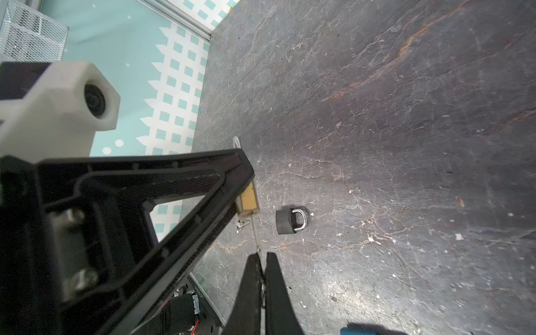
### Which way should the end effector shift to line up with the dark padlock at (285, 215), left or right?
Right.

